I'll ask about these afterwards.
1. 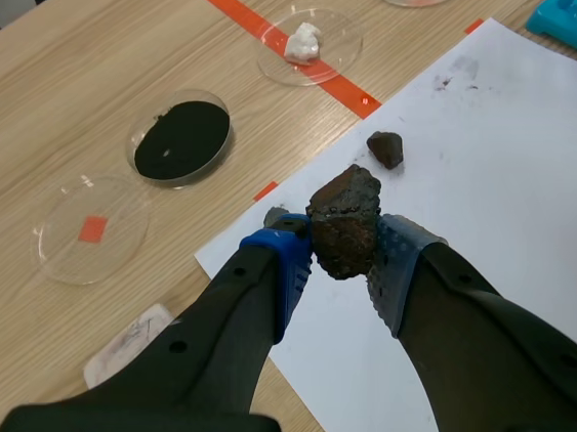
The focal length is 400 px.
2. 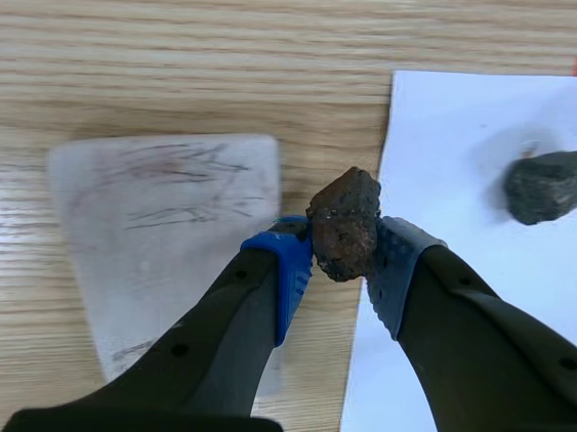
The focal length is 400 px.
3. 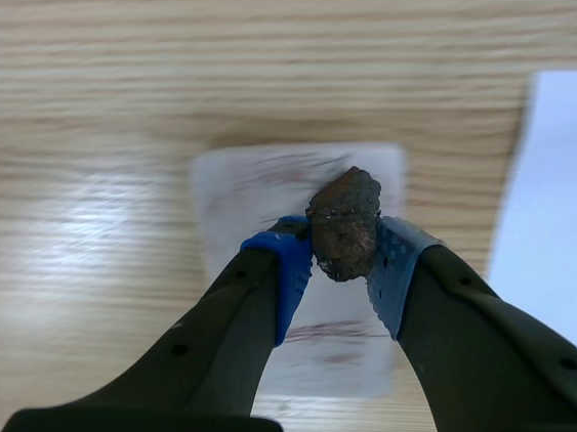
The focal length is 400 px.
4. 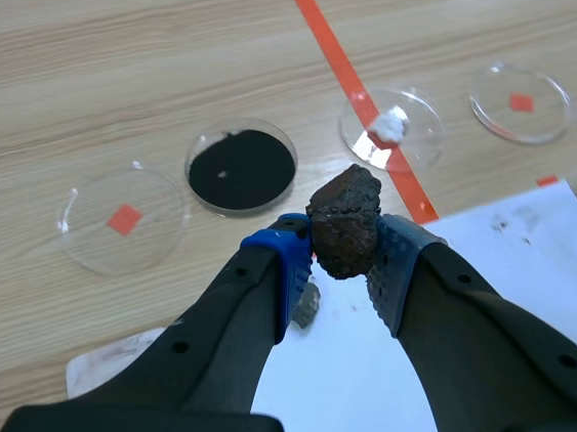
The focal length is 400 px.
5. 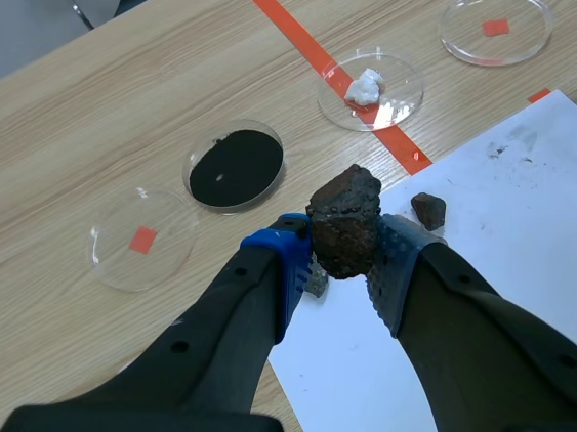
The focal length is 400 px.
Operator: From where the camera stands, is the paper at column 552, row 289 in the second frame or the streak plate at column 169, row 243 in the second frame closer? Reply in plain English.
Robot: The streak plate, by the look of it.
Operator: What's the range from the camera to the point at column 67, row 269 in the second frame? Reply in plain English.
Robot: Around 13.2 cm.
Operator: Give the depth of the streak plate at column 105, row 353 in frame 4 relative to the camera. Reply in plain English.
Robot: Somewhere near 23.9 cm.
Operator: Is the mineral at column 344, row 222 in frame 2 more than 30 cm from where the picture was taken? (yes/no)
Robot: No
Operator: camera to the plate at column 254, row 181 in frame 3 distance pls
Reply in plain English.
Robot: Depth: 11.7 cm.
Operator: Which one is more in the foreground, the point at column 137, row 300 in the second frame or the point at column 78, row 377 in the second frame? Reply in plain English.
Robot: Pretty sure it's the point at column 137, row 300 in the second frame.
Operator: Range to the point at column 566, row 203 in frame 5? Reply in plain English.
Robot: Somewhere near 26.7 cm.
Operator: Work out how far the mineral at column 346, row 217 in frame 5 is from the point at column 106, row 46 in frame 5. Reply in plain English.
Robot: Looks like 44.1 cm.
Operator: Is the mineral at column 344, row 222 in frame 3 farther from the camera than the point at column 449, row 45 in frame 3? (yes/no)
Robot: Yes
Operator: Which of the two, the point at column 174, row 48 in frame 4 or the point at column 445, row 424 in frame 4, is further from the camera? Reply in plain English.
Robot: That would be the point at column 174, row 48 in frame 4.
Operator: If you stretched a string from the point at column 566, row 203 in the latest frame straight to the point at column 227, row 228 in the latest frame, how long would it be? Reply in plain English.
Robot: I'd say 24.0 cm.
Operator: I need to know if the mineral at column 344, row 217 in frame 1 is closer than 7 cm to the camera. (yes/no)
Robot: No
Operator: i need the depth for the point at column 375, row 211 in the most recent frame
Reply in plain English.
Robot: That's 12.6 cm.
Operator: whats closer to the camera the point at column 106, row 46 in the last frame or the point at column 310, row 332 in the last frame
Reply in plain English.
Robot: The point at column 310, row 332 in the last frame, I think.
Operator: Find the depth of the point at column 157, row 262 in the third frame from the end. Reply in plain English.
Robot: Roughly 14.9 cm.
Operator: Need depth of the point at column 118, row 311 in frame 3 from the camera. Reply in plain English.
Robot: Around 16.3 cm.
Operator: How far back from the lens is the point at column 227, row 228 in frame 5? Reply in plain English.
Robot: That's 31.3 cm.
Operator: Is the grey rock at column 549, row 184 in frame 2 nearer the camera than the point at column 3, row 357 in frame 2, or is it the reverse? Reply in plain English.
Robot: Closer: the grey rock at column 549, row 184 in frame 2
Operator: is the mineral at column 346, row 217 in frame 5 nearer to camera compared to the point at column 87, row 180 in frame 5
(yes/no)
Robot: Yes
